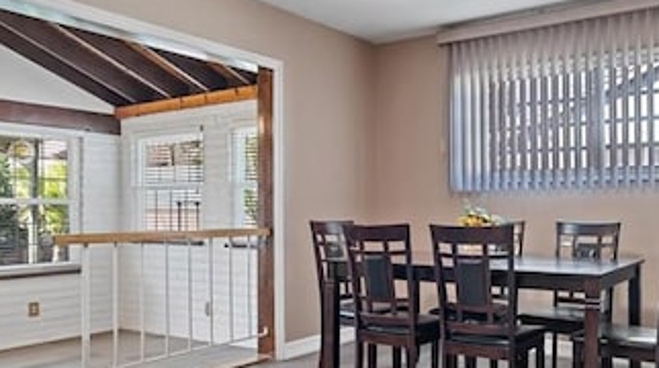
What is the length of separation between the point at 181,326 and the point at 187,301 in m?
0.26

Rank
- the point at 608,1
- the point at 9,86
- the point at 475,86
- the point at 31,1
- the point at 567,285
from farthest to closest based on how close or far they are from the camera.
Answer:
the point at 9,86 → the point at 475,86 → the point at 608,1 → the point at 31,1 → the point at 567,285

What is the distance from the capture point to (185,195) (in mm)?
6199

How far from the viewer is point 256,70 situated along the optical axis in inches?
193

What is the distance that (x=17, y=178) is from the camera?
6.17 metres

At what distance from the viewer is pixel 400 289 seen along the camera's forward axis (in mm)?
4730

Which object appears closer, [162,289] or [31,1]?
[31,1]

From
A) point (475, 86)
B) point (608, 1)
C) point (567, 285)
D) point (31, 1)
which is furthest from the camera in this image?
point (475, 86)

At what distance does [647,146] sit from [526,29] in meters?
1.27

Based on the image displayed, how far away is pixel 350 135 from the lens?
5.48 metres

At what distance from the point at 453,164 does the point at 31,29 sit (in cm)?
364

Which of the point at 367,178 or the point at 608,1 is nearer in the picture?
the point at 608,1

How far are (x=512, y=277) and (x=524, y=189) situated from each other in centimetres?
195

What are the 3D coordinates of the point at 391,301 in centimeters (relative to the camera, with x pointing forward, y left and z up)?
(341, -35, -64)

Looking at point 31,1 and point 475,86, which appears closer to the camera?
point 31,1

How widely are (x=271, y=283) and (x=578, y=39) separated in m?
2.87

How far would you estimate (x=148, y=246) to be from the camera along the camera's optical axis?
6357 mm

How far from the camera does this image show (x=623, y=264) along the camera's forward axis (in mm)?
3057

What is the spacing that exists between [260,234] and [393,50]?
2.06 metres

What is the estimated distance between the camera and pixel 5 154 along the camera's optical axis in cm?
611

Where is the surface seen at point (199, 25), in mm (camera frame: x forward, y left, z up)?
(4326, 800, 1009)

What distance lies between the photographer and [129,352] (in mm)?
5441

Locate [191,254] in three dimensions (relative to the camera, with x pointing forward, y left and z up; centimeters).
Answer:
(589, 119, -64)
